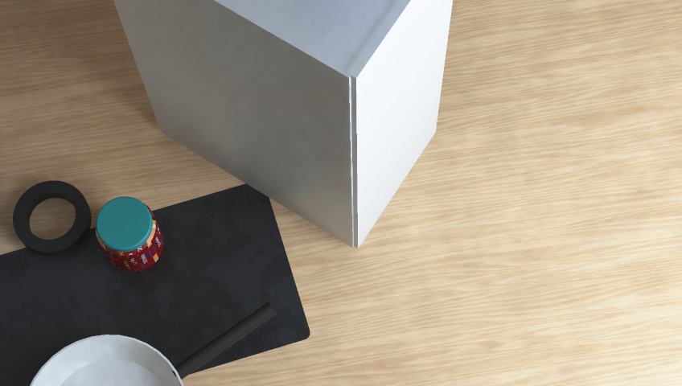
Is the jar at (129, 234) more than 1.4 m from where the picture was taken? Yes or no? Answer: yes
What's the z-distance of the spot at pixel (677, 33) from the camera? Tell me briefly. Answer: Roughly 2.19 m from the viewpoint.
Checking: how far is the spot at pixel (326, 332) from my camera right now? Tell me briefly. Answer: Roughly 2.03 m from the viewpoint.
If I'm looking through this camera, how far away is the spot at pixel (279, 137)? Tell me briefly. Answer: Somewhere near 1.82 m.
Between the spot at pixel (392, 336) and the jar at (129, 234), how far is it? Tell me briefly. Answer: About 0.42 m, straight-line.
